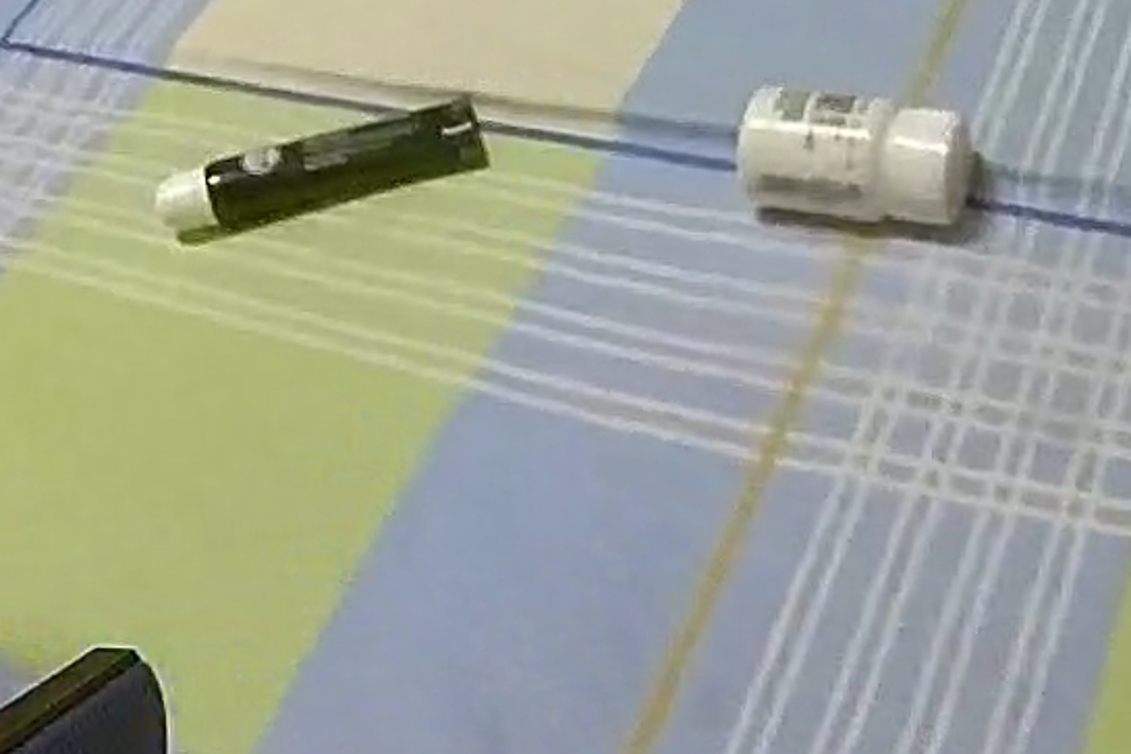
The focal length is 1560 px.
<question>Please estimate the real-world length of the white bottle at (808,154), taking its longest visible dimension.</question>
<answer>5.1 cm</answer>
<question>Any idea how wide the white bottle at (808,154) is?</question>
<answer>2.7 cm</answer>
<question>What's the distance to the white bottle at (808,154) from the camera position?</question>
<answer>33.7 cm</answer>
